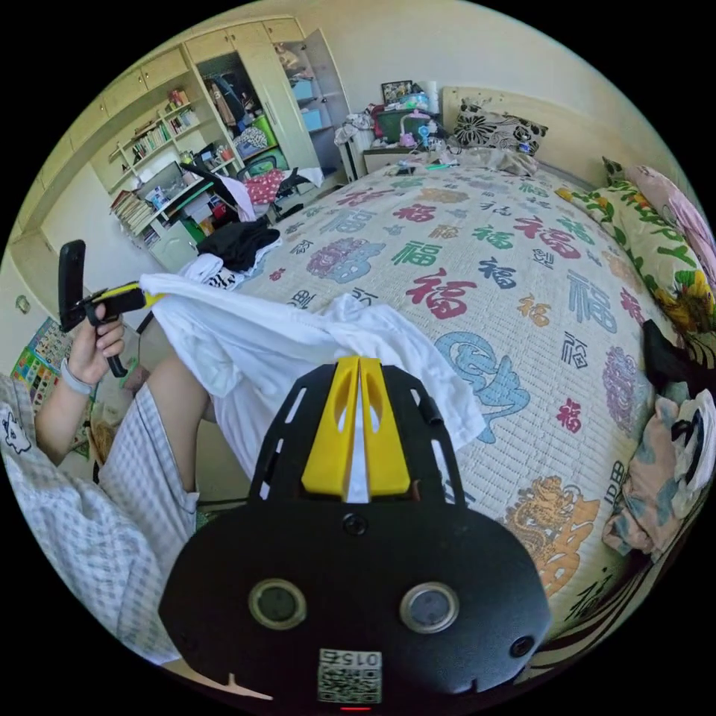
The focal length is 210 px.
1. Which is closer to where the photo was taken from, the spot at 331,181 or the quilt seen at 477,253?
The quilt seen at 477,253
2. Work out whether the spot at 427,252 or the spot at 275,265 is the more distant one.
The spot at 275,265
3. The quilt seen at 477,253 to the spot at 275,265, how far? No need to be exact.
54 centimeters
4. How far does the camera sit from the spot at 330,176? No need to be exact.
200 centimeters
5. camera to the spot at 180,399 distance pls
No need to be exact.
36 centimeters
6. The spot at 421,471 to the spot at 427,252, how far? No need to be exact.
48 centimeters
